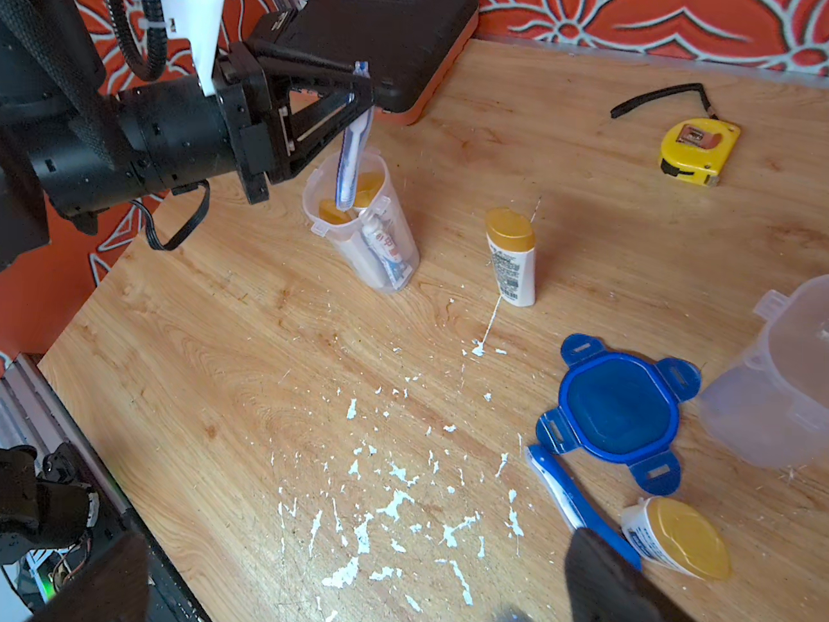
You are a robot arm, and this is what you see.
How far forward along the gripper's pointing direction does the bottle at x=510, y=234 sit relative to the gripper's fingertips?
(A) 43.5 inches
(B) 10.0 inches
(C) 20.9 inches
B
Which side of the fingers is the bottle at x=510, y=234 on, and how far over?
(A) 4.4 inches left
(B) 4.4 inches right
B
From the jaws, how far left or right is the blue lid at x=622, y=395?
(A) 8.6 inches left
(B) 8.6 inches right
B
